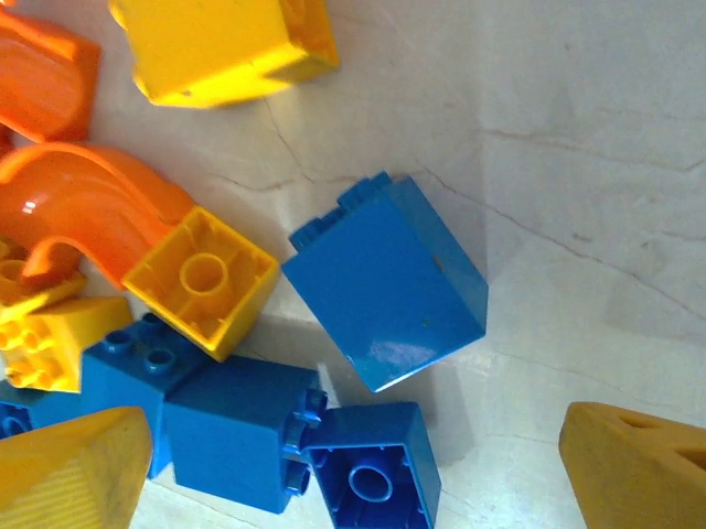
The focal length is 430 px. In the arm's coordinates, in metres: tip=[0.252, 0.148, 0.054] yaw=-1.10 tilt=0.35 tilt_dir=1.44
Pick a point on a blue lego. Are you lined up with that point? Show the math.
Blue lego: pixel (383, 274)
Spot straight below the gripper: (371, 393)
Gap right in the picture ≈ 0.002 m
Gap up in the picture ≈ 0.031 m
Picture right, in the arm's axes = (cos(yaw), sin(yaw)) = (cos(-1.10), sin(-1.10)) = (0.454, -0.891)
Picture up, in the arm's axes = (-sin(yaw), cos(yaw)) = (0.891, 0.454)
Move = gap right × picture right + gap up × picture up = 0.002 × (0.454, -0.891) + 0.031 × (0.891, 0.454) = (0.029, 0.012) m
Target = tip + move = (0.252, 0.148) + (0.029, 0.012) = (0.281, 0.160) m
Distance to move = √(0.029² + 0.012²) = 0.031 m
Lined up (within 0.02 m)? 0.031 ≥ 0.02, so no
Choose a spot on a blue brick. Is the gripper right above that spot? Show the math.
Blue brick: pixel (371, 456)
Spot straight below the gripper: (371, 393)
Gap right in the picture ≈ -0.003 m
Gap up in the picture ≈ -0.028 m
Picture right, in the arm's axes = (cos(yaw), sin(yaw)) = (cos(-1.10), sin(-1.10)) = (0.454, -0.891)
Picture up, in the arm's axes = (-sin(yaw), cos(yaw)) = (0.891, 0.454)
Move = gap right × picture right + gap up × picture up = -0.003 × (0.454, -0.891) + (-0.028) × (0.891, 0.454) = (-0.026, -0.010) m
Target = tip + move = (0.252, 0.148) + (-0.026, -0.010) = (0.226, 0.138) m
Distance to move = √((-0.026)² + (-0.010)²) = 0.028 m
Lined up (within 0.02 m)? 0.028 ≥ 0.02, so no
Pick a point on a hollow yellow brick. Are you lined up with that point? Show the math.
Hollow yellow brick: pixel (204, 54)
Spot straight below the gripper: (371, 393)
Gap right in the picture ≈ -0.036 m
Gap up in the picture ≈ 0.079 m
Picture right, in the arm's axes = (cos(yaw), sin(yaw)) = (cos(-1.10), sin(-1.10)) = (0.454, -0.891)
Picture up, in the arm's axes = (-sin(yaw), cos(yaw)) = (0.891, 0.454)
Move = gap right × picture right + gap up × picture up = -0.036 × (0.454, -0.891) + 0.079 × (0.891, 0.454) = (0.054, 0.068) m
Target = tip + move = (0.252, 0.148) + (0.054, 0.068) = (0.306, 0.216) m
Distance to move = √(0.054² + 0.068²) = 0.087 m
Lined up (within 0.02 m)? 0.087 ≥ 0.02, so no
